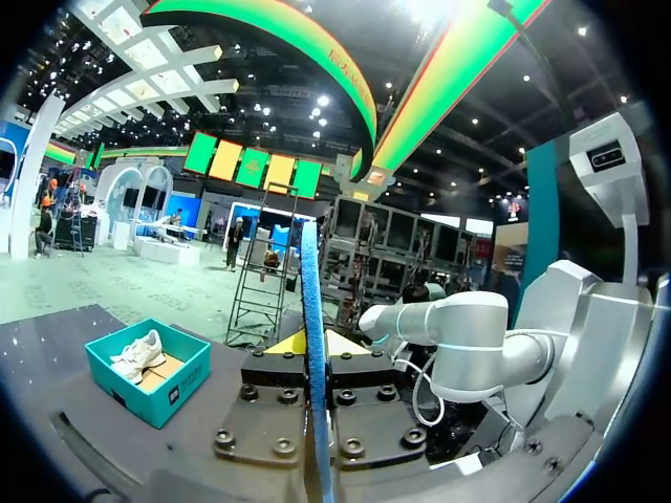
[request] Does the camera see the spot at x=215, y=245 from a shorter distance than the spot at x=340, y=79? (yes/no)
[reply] no
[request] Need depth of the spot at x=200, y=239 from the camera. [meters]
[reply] 6.51 meters
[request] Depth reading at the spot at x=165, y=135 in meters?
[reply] 5.88 meters
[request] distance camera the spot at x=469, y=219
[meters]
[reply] 6.14 meters
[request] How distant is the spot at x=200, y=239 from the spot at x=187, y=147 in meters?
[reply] 3.41 meters
